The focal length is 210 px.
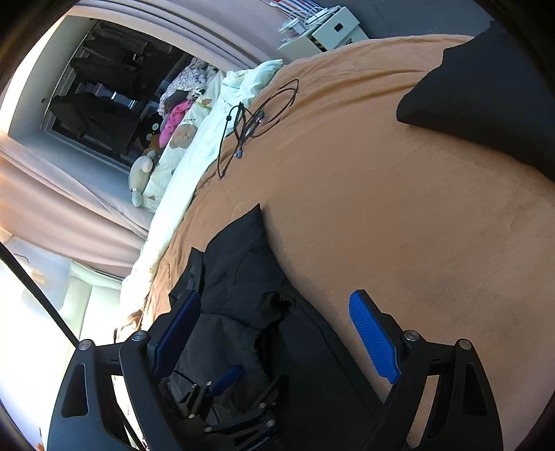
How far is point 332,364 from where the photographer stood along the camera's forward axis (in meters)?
0.165

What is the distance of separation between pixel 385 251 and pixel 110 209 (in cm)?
158.5

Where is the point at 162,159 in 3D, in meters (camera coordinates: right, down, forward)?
(-0.761, -0.532, 1.263)

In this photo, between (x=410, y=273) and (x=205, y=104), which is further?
(x=205, y=104)

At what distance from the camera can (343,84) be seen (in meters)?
0.345

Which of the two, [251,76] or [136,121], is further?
[136,121]

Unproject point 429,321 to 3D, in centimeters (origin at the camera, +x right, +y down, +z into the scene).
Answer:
(13.2, 7.0, 13.4)

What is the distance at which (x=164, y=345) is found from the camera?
6.9cm

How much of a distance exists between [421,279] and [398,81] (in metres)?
0.324

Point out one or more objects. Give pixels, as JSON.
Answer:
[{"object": "tangled black cable", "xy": [249, 121]}]

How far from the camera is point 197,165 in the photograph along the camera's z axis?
2.738 feet

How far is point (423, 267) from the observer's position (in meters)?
0.156

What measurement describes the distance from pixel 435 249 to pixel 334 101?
34.6 cm

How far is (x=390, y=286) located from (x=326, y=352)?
0.280 ft

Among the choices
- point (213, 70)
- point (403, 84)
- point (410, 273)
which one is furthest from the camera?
point (213, 70)

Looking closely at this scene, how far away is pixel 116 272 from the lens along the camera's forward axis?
1.437 metres

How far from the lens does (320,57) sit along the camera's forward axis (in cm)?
47.7

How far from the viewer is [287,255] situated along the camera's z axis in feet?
0.993
